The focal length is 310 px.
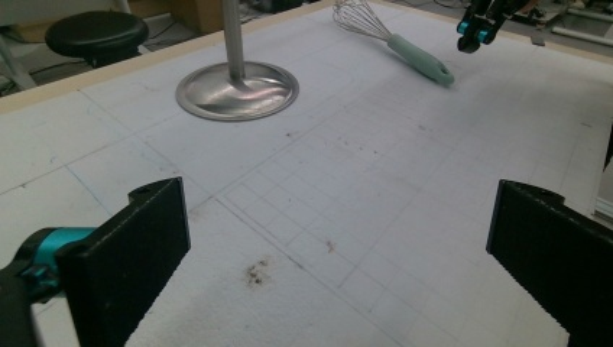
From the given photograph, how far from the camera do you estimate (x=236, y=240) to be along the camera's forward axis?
0.23 meters

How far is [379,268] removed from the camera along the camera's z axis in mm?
217

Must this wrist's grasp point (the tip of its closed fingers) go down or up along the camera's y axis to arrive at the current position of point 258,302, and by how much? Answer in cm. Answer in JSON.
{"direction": "down", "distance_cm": 7.3}

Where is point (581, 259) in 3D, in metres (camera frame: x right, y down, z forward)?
(0.057, 0.018, 0.065)

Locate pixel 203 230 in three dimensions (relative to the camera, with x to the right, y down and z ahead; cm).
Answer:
(-7.7, 4.2, 23.3)

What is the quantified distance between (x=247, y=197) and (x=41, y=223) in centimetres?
15.2

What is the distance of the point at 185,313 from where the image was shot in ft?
0.62

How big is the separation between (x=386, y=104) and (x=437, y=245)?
19.8 cm

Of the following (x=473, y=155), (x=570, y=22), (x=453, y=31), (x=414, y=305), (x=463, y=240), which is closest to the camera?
(x=414, y=305)

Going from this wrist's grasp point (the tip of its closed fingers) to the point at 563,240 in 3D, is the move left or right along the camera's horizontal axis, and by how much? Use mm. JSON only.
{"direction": "right", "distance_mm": 47}

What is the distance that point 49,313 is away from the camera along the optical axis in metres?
0.19

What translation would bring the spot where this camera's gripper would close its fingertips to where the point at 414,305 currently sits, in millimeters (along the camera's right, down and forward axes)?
(59, 77, 86)

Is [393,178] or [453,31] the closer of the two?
[393,178]

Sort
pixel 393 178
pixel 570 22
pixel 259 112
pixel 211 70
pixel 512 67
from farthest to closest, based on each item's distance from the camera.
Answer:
pixel 570 22 → pixel 512 67 → pixel 211 70 → pixel 259 112 → pixel 393 178

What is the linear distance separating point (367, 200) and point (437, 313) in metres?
0.10

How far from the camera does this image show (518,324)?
0.19 metres

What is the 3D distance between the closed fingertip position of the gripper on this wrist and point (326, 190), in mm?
157

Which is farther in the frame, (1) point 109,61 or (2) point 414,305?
(1) point 109,61

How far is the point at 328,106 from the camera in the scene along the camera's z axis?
36.9 cm

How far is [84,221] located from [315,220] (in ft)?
0.57

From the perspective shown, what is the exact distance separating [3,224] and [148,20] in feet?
8.47

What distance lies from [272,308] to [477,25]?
388 mm

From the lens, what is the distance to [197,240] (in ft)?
0.74

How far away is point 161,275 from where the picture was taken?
0.08 meters

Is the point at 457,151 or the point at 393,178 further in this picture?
the point at 457,151

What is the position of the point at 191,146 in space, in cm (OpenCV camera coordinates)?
(-11.1, -2.6, 30.3)

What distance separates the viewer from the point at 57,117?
1.077 ft
